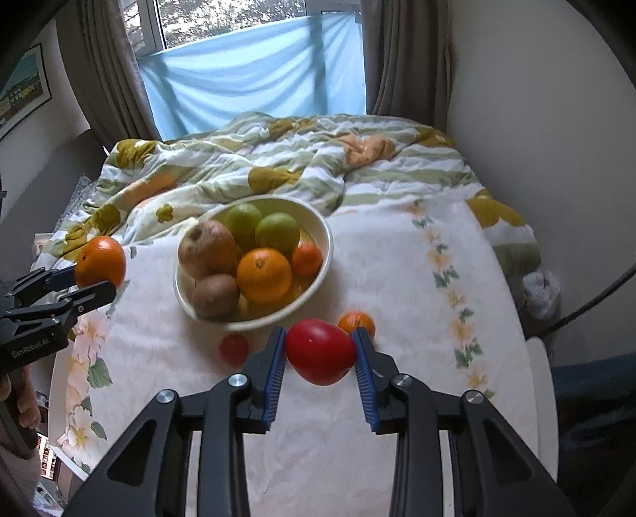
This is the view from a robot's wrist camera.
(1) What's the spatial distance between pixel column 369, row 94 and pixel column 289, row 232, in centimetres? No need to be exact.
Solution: approx 126 centimetres
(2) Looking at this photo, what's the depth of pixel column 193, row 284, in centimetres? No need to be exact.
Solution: Around 28 centimetres.
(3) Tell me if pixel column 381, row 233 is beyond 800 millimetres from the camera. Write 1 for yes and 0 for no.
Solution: 0
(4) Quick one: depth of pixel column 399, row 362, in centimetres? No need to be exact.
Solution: About 22 centimetres from the camera.
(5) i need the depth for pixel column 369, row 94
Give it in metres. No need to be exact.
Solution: It's about 1.06 metres away.
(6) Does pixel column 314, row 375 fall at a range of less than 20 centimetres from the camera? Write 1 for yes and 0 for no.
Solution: 1
